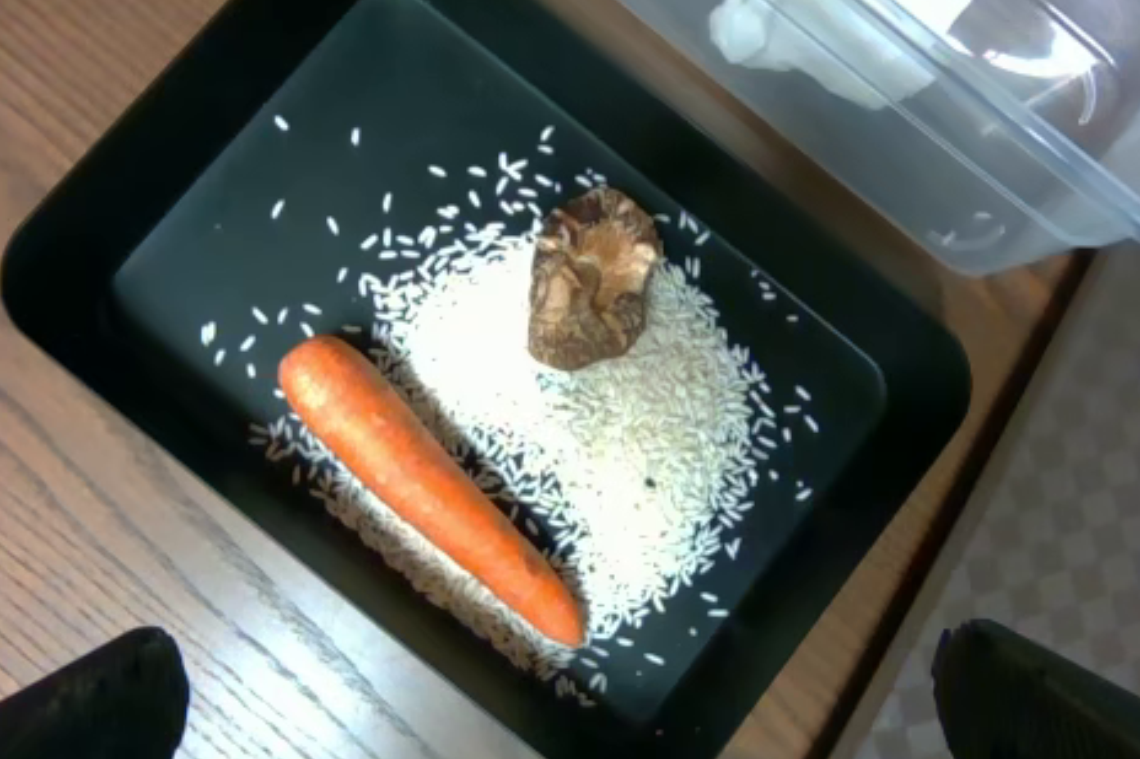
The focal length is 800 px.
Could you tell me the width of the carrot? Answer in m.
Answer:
0.024 m
